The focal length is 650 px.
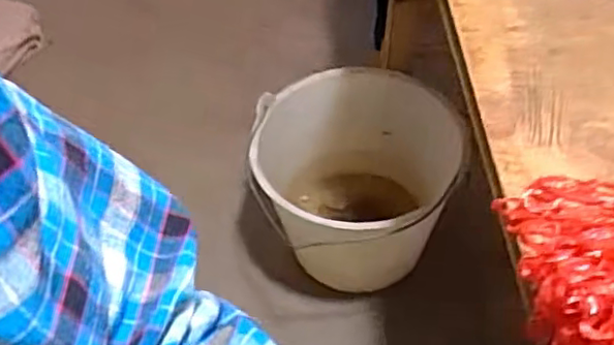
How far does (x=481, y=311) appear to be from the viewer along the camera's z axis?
104.1cm

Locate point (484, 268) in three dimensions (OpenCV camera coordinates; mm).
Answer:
(279, 150, 1028)

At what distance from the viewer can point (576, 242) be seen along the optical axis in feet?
1.109

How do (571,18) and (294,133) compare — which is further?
(294,133)

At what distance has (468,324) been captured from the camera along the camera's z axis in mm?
1057

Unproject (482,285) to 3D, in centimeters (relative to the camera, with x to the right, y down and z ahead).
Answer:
(27.7, 17.9, 103.2)

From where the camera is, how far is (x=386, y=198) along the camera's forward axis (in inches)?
44.61

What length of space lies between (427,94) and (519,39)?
507 millimetres

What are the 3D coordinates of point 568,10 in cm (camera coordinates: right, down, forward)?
(21.7, -13.5, 54.3)

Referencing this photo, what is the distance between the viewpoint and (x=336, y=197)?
115.8 cm

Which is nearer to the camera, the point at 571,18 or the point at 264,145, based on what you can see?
the point at 571,18

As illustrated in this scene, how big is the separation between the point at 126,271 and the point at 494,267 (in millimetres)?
843

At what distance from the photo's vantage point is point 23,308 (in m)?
0.188

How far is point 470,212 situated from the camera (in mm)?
1018

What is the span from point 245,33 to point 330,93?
2.489ft

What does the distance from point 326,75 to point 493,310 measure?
1.511 ft

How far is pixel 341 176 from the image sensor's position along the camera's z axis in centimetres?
116.6

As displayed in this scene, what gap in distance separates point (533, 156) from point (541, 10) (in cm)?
17.0

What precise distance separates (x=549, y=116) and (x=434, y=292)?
664mm

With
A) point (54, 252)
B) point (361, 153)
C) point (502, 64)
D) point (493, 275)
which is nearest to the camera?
point (54, 252)

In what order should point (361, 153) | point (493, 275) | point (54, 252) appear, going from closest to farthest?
1. point (54, 252)
2. point (493, 275)
3. point (361, 153)

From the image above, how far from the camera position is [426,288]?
109.6 centimetres

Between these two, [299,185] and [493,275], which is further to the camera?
[299,185]
